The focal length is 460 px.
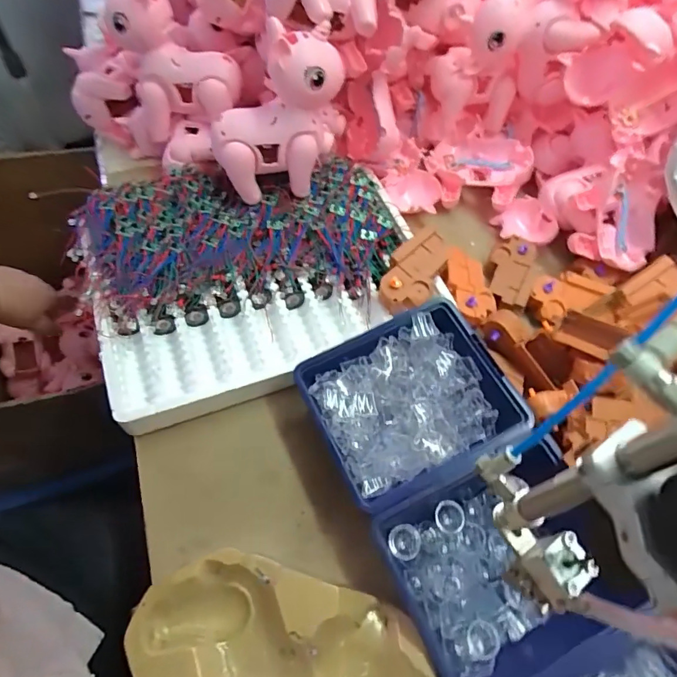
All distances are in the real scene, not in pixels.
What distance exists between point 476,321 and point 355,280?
0.134m

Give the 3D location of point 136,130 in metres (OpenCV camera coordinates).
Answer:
(-0.260, -0.269, 0.597)

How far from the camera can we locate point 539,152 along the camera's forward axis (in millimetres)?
609

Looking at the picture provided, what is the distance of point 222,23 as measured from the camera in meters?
0.552

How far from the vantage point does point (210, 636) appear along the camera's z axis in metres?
0.337

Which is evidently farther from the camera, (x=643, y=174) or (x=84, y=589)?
(x=643, y=174)

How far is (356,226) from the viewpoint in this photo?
1.658ft

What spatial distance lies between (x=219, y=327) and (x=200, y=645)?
26.2 centimetres

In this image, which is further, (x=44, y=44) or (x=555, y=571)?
(x=44, y=44)

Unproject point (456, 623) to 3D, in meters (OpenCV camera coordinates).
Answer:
(0.092, 0.223, 0.361)

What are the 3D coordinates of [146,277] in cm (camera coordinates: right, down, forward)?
(-19.0, -6.0, 45.8)

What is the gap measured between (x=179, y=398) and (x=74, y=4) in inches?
40.97

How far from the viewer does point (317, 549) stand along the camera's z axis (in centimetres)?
39.4

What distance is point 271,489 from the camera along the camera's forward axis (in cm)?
40.9

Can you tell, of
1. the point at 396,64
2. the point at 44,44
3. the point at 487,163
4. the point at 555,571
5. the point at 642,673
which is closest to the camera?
the point at 555,571

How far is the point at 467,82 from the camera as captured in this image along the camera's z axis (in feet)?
1.803

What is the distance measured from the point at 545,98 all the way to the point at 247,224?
39.7cm

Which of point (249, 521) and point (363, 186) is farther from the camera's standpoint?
point (363, 186)

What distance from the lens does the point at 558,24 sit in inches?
19.36

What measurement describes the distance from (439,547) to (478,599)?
0.049 m

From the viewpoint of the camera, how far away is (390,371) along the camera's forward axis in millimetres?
415

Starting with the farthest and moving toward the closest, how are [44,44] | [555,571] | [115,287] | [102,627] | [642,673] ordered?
1. [44,44]
2. [115,287]
3. [102,627]
4. [642,673]
5. [555,571]

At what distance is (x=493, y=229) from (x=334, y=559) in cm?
44.1
